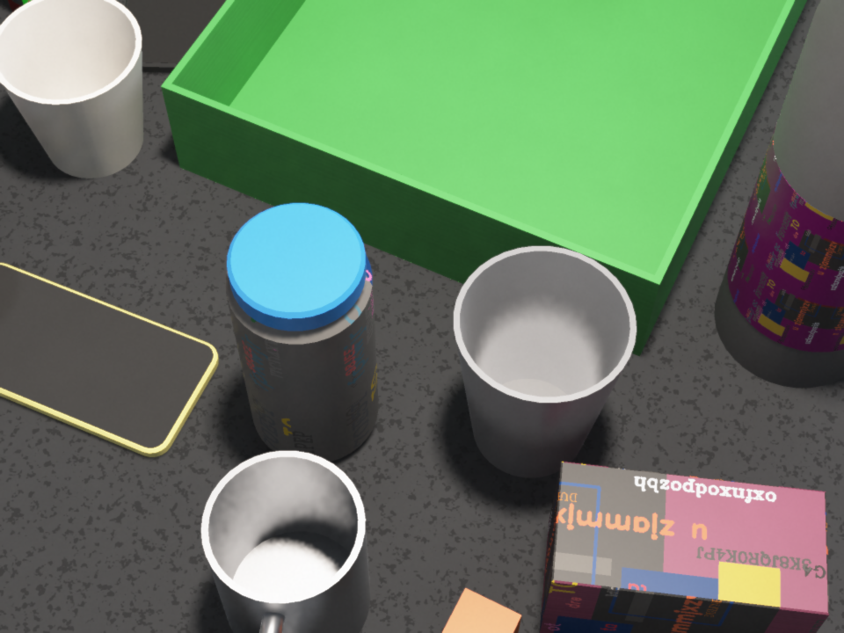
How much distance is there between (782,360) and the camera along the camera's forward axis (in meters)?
0.758

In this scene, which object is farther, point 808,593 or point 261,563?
point 261,563

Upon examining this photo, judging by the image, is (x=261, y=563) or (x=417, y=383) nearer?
(x=261, y=563)

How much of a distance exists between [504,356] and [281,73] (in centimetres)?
25.9

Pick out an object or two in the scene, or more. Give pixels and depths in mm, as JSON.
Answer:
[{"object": "cup", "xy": [74, 67], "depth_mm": 854}, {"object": "box", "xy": [682, 555], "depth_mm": 647}]

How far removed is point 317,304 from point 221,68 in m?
0.272

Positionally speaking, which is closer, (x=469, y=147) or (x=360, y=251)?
(x=360, y=251)

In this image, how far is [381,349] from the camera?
790mm

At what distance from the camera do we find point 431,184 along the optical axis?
847 millimetres

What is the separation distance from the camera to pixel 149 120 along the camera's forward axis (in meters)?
0.875

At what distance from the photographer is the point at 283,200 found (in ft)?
2.727

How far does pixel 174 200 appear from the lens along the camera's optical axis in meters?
0.843

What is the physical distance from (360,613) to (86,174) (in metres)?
0.329

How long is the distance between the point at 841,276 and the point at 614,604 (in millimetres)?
193

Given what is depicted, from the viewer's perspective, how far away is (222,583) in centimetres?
62.5

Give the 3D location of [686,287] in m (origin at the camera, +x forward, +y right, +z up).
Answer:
(0.812, 0.153, 0.017)

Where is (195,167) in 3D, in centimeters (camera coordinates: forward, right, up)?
(84.7, -13.6, 9.0)

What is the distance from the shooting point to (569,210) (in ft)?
2.746
